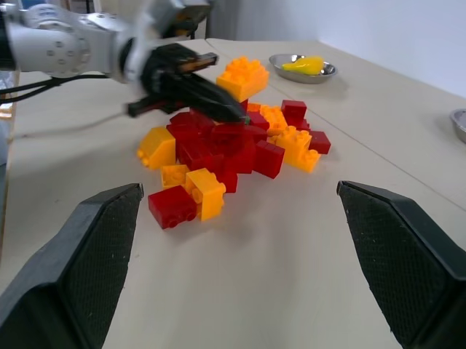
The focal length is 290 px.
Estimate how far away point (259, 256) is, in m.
0.221
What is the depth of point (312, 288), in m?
0.201
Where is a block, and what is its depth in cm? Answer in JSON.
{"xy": [157, 147], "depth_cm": 27.8}
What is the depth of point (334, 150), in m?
0.362
